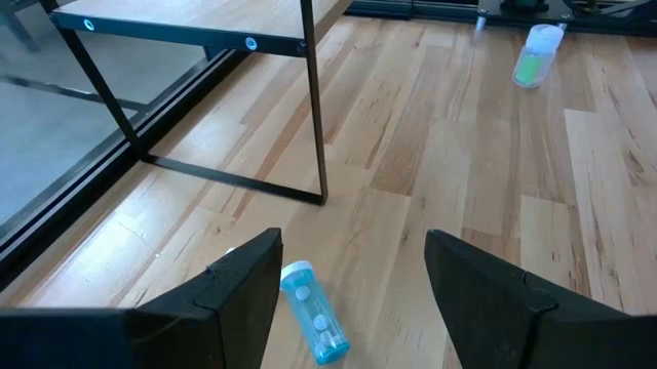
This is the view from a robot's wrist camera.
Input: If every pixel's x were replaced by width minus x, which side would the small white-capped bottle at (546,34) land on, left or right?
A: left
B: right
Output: A
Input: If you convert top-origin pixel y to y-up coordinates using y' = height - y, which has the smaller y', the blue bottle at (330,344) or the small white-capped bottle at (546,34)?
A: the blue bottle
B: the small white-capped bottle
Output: A
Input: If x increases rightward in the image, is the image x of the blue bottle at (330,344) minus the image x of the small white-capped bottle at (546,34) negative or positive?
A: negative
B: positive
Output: A
